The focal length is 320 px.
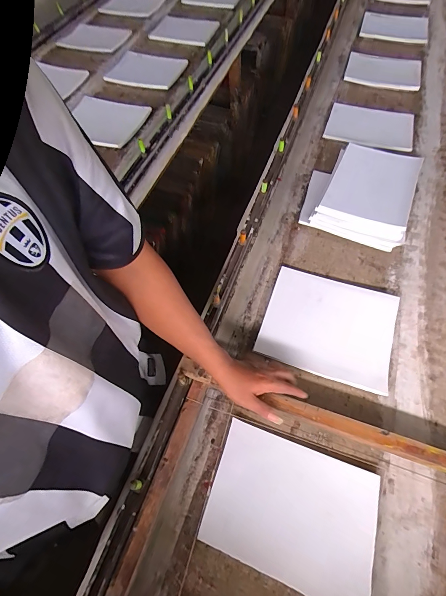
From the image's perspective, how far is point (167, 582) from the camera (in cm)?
49.6

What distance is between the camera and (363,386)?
2.057 feet

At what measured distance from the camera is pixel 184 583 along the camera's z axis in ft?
1.62

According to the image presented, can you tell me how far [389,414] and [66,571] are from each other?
2.048 feet

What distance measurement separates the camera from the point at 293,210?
0.87 meters

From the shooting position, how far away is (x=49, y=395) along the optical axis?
0.32 metres

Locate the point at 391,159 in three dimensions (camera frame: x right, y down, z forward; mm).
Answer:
(450, -368, 852)

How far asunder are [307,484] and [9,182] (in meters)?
0.60

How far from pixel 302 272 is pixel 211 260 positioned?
89.9cm

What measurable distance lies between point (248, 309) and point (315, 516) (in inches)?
15.93

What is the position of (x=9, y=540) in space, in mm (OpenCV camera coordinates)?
(-214, 243, 320)

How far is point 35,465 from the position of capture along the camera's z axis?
327 millimetres

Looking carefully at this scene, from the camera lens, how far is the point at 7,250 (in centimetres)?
25.0

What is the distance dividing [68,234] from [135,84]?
3.514ft

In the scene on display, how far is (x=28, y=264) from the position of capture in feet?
0.88

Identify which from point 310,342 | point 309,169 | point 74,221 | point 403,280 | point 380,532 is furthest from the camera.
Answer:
point 309,169

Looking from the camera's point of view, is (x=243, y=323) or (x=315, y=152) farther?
(x=315, y=152)

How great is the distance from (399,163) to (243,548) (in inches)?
36.17

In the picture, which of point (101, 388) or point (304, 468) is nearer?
point (101, 388)

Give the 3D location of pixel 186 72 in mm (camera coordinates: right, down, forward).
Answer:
(-128, -791, 1120)

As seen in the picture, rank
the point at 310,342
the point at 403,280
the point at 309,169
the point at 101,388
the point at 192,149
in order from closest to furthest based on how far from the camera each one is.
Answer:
the point at 101,388 < the point at 310,342 < the point at 403,280 < the point at 309,169 < the point at 192,149

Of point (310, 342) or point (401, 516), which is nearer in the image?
point (401, 516)

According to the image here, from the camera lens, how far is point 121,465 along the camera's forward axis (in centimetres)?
45.9
